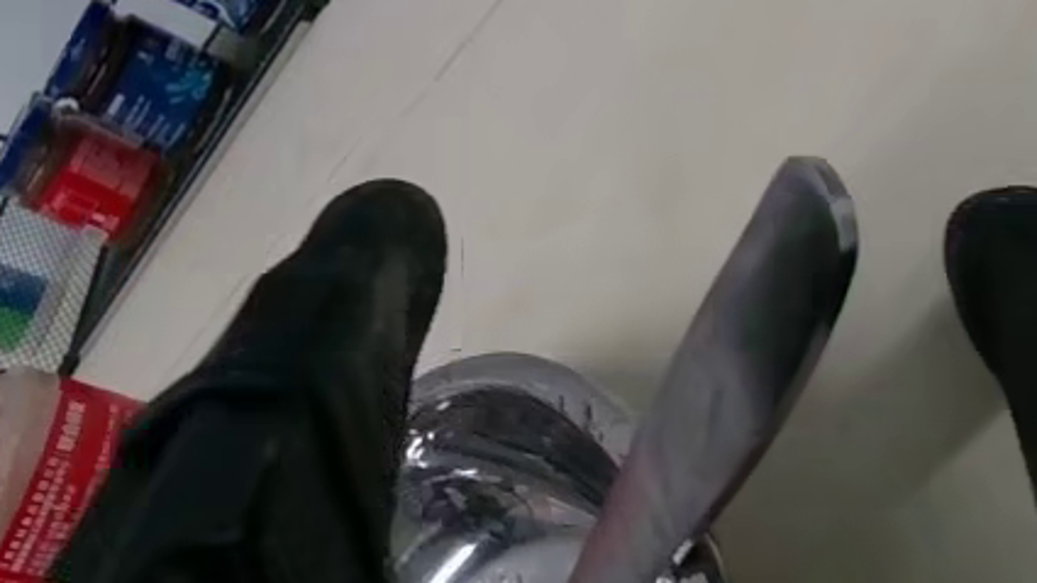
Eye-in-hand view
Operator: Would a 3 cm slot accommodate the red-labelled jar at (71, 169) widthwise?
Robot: No.
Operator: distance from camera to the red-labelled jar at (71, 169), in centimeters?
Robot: I'd say 51.0 cm.
